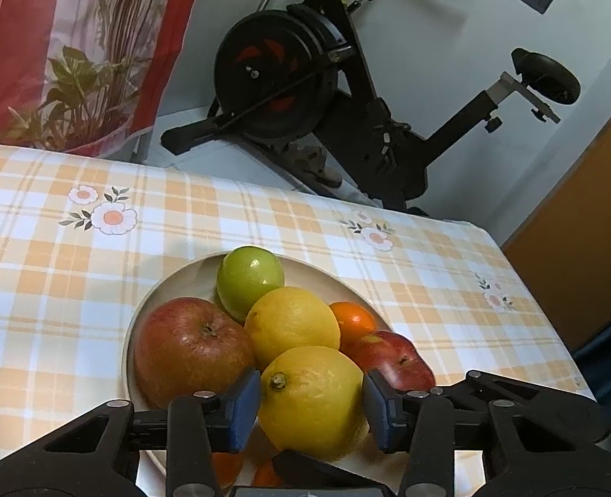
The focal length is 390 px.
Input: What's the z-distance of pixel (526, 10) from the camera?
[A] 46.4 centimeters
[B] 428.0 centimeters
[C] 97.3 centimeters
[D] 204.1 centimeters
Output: [C]
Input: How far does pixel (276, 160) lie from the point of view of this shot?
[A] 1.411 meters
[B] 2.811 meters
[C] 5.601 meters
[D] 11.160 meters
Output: [A]
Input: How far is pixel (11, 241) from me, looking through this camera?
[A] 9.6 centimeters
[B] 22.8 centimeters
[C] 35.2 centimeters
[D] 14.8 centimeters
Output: [B]
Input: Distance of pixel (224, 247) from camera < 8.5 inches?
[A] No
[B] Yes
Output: [A]
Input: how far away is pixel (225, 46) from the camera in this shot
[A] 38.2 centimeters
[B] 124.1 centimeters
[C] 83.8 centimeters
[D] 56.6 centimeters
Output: [B]
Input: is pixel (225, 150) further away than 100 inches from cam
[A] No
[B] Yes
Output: [A]
